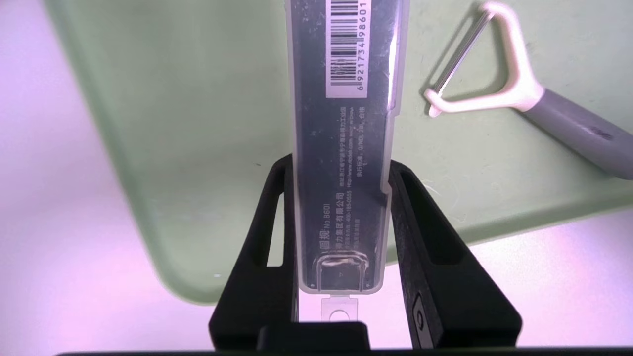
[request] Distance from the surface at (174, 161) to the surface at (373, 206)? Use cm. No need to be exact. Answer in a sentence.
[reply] The distance of the surface at (373, 206) from the surface at (174, 161) is about 14 cm.
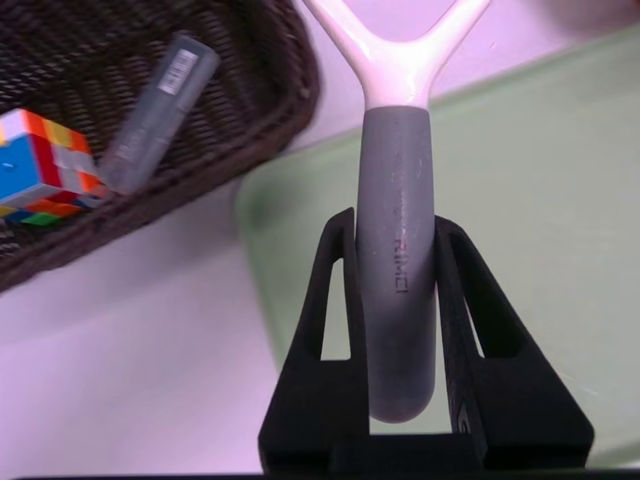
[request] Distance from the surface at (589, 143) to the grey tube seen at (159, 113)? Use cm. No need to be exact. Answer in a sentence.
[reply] The distance of the grey tube seen at (159, 113) from the surface at (589, 143) is about 31 cm.
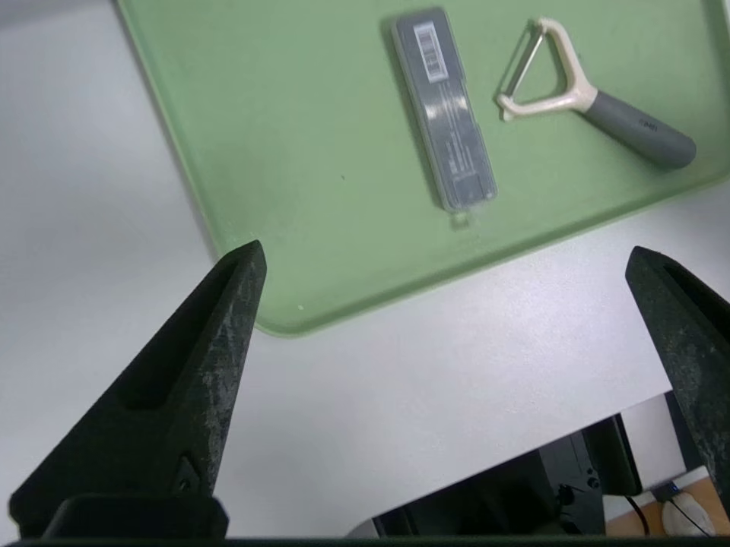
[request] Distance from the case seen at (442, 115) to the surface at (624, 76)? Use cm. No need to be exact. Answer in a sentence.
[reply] The distance of the surface at (624, 76) from the case seen at (442, 115) is about 14 cm.
